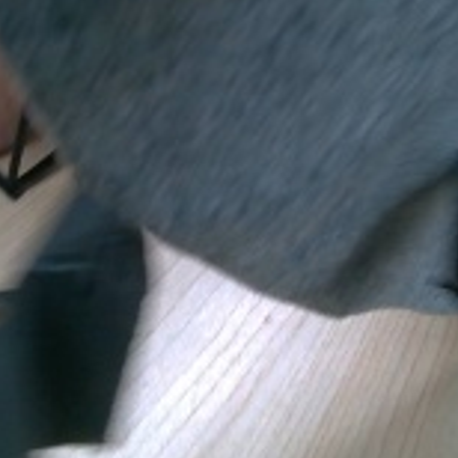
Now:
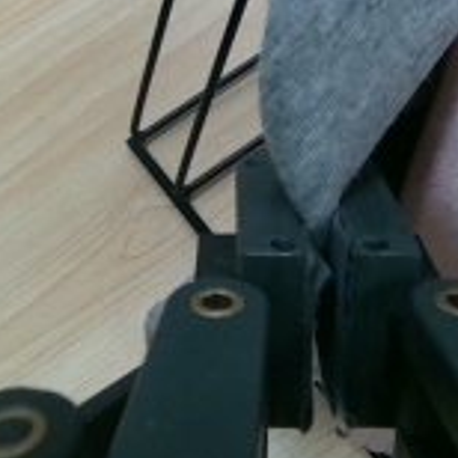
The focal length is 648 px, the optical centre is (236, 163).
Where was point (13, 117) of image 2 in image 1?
out of view
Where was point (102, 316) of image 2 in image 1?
out of view
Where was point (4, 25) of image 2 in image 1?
out of view
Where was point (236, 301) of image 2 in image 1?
on the gripper
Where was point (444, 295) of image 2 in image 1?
on the gripper
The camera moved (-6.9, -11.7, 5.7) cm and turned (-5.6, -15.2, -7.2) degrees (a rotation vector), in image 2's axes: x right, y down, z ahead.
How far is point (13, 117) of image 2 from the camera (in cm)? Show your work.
Match in image 1: out of view, so can't triangulate
Estimated depth ≈ 26.0 cm
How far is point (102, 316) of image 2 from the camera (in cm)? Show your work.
Match in image 1: out of view, so can't triangulate
Estimated depth ≈ 21.7 cm
